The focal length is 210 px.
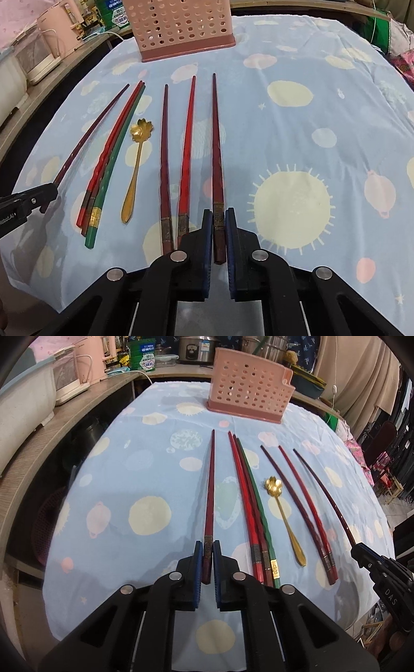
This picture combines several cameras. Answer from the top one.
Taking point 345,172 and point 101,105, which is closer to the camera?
point 345,172

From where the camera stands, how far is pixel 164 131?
0.217 meters

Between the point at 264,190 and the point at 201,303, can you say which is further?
the point at 264,190

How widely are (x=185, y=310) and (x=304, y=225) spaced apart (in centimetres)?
10.2

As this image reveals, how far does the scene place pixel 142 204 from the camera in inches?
6.73

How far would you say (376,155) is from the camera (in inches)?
5.61

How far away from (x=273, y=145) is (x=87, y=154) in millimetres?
219

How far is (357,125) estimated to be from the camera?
0.165 metres

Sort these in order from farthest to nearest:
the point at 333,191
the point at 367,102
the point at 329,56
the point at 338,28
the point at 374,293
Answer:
the point at 338,28
the point at 329,56
the point at 367,102
the point at 333,191
the point at 374,293

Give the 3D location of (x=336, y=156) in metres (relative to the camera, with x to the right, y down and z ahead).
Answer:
(0.112, -0.010, 0.153)

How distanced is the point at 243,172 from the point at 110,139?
16.4 cm

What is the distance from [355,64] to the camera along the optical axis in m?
0.227

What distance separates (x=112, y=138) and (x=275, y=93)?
0.199 m

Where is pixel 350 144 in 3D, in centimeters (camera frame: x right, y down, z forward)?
(13.2, -2.1, 15.6)

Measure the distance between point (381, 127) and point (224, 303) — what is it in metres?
0.221

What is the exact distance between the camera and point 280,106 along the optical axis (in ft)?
0.661

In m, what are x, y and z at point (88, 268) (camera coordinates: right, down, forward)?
(-0.106, 0.088, 0.144)

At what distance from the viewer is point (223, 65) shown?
0.274 meters

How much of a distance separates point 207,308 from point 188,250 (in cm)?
6.2

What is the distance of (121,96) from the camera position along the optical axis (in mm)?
290

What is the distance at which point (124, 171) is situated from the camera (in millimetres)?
199

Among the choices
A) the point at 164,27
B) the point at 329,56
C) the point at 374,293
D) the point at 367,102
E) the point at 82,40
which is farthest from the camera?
the point at 82,40

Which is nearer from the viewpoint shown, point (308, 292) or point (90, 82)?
point (308, 292)
